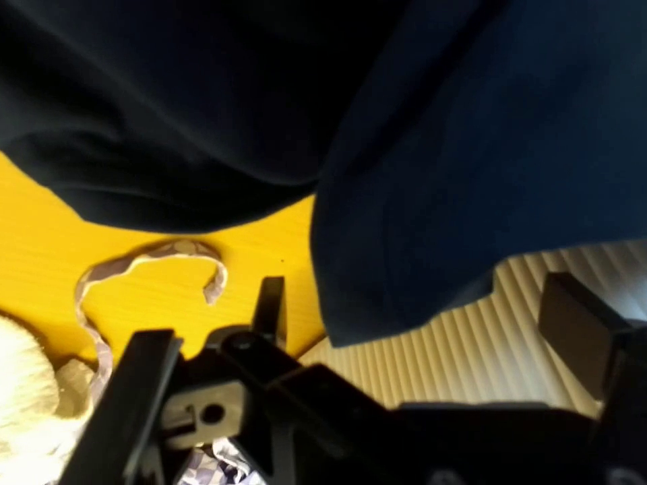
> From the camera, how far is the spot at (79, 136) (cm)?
13.6 cm
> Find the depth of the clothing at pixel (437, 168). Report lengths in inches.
4.1 in
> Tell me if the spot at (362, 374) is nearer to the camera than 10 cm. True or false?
false
